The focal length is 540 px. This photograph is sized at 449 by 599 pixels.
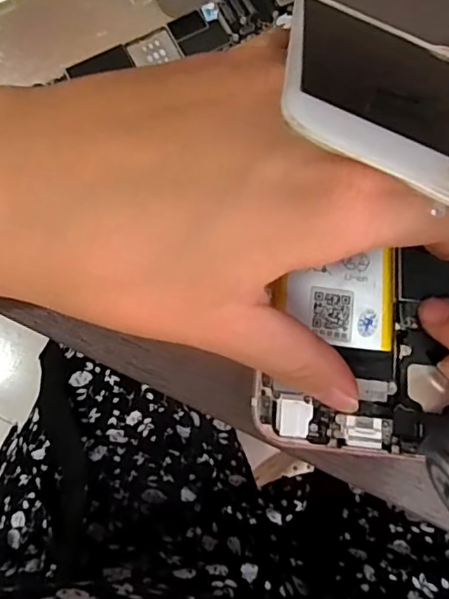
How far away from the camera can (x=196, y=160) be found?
0.347 ft

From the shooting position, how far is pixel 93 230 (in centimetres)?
10.8

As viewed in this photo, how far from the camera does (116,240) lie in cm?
10.8

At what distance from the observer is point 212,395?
0.176 metres

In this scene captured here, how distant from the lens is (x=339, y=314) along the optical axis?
0.175m

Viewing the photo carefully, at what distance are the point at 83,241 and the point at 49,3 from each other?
0.440ft

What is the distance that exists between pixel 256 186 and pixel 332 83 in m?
0.089

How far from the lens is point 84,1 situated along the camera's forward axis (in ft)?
0.619

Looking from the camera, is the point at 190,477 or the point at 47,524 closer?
the point at 47,524

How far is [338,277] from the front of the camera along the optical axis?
176 millimetres

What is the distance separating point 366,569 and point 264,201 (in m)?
0.461

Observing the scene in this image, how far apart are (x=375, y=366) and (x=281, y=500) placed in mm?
373

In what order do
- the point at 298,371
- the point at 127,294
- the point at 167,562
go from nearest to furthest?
the point at 127,294
the point at 298,371
the point at 167,562

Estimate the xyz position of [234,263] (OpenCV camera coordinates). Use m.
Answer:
(0.002, -0.008, 0.111)

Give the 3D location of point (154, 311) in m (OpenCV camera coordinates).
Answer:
(-0.016, 0.002, 0.119)

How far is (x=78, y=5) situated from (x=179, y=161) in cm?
12.6

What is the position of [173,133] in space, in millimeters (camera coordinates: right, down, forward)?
(-11, -34, 107)

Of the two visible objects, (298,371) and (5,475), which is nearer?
(298,371)

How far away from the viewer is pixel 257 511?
0.501 meters

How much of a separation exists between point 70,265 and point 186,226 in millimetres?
26

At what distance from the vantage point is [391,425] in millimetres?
173

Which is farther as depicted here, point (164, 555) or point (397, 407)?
point (164, 555)

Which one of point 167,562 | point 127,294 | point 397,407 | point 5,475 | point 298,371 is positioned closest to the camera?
point 127,294
